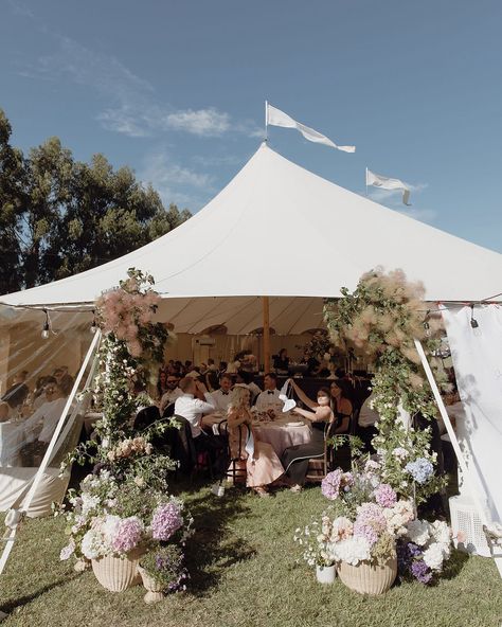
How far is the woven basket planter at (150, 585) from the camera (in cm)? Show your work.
Edge pixels: (140, 566), (147, 604)
Real span ≈ 24.8 cm
Apparent span = √((147 - 140)² + (604 - 566)²) = 39 px
Focal length ≈ 510 px
Distance from the camera = focal length × real span / apparent span = 510 × 24.8 / 39 = 324.3 cm
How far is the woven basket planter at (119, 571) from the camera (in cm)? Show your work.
Edge pixels: (92, 571), (139, 571)
Real span ≈ 31.1 cm
Apparent span = 139 - 92 = 47 px
Distance from the camera = focal length × real span / apparent span = 510 × 31.1 / 47 = 337.5 cm
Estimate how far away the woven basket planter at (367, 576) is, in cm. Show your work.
Edge pixels: (338, 576), (397, 571)
Real span ≈ 38.6 cm
Apparent span = √((397 - 338)² + (576 - 571)²) = 59 px
Distance from the camera = focal length × real span / apparent span = 510 × 38.6 / 59 = 333.7 cm
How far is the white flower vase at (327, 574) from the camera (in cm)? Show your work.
Edge pixels: (315, 575), (336, 575)
Real span ≈ 14.5 cm
Apparent span = 336 - 315 = 21 px
Distance from the camera = focal length × real span / apparent span = 510 × 14.5 / 21 = 352.1 cm
